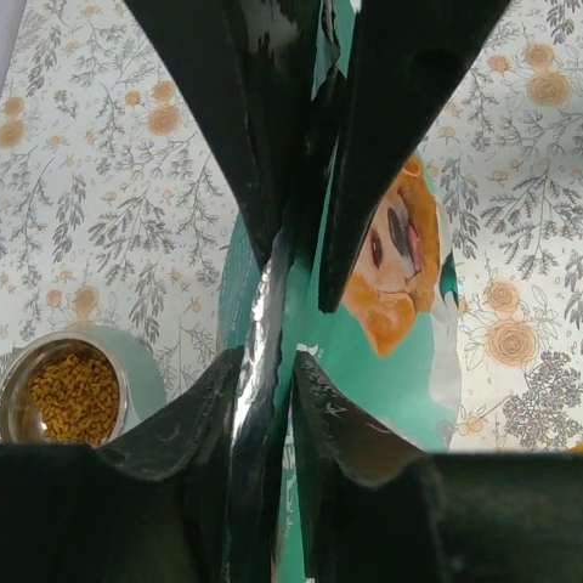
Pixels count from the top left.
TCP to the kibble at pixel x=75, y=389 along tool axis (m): 0.167
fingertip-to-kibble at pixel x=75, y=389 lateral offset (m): 0.184 left
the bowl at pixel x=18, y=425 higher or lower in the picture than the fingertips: lower
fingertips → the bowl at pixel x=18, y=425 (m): 0.414
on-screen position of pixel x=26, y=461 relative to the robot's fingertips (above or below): below
